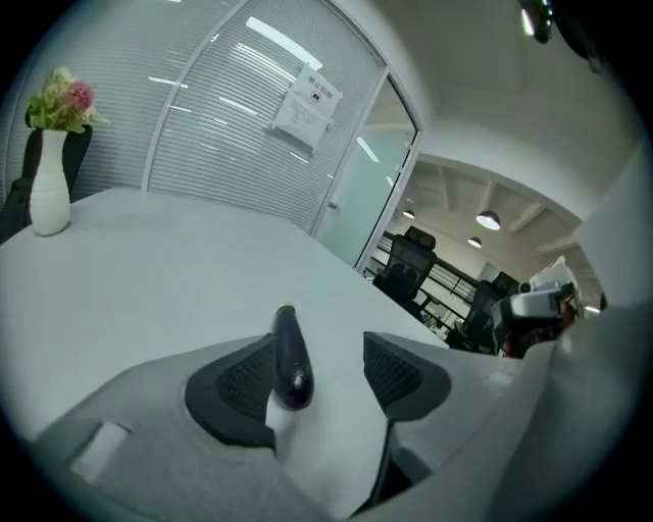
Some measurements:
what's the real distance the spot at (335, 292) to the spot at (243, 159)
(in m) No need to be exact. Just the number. 0.87
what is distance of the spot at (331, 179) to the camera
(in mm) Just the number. 1138
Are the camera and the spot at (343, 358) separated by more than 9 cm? Yes.
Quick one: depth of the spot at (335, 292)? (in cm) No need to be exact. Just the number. 40
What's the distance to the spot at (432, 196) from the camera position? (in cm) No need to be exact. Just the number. 504
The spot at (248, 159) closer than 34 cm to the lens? No.
